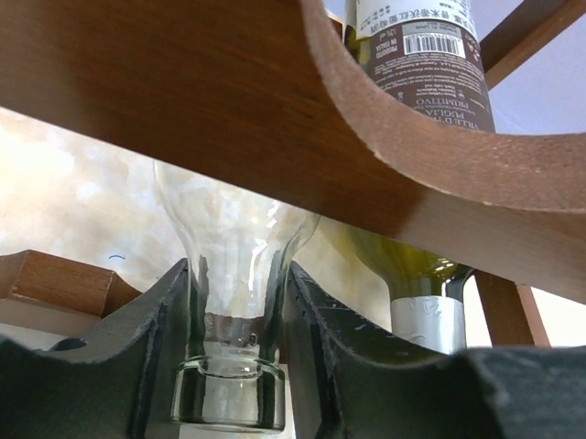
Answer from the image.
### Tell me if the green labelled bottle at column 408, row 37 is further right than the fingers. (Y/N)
Y

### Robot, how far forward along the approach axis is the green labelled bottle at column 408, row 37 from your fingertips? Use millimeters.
120 millimeters

